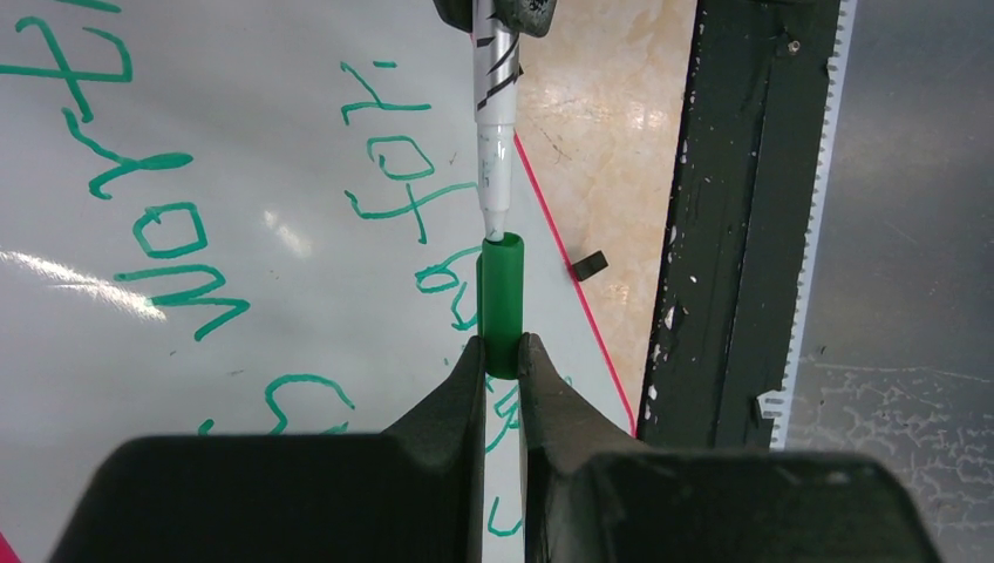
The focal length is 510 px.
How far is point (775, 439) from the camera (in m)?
0.417
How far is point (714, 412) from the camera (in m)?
0.408
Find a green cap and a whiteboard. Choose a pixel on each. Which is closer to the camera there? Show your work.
Green cap: pixel (502, 257), depth ≈ 13.0 cm
Whiteboard: pixel (243, 225), depth ≈ 19.1 cm
Depths: 13.0 < 19.1
Answer: green cap
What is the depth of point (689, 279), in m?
0.399
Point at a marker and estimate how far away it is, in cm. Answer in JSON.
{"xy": [495, 49], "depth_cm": 10.9}
